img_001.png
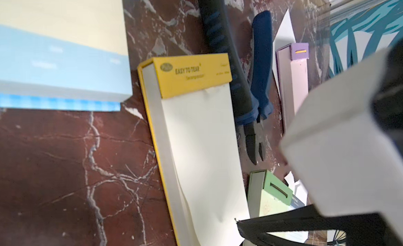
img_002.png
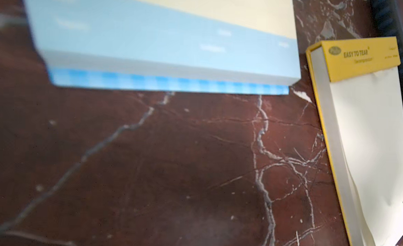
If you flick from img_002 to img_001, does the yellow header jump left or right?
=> left
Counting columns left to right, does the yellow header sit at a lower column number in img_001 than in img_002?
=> yes
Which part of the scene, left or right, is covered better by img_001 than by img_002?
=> right
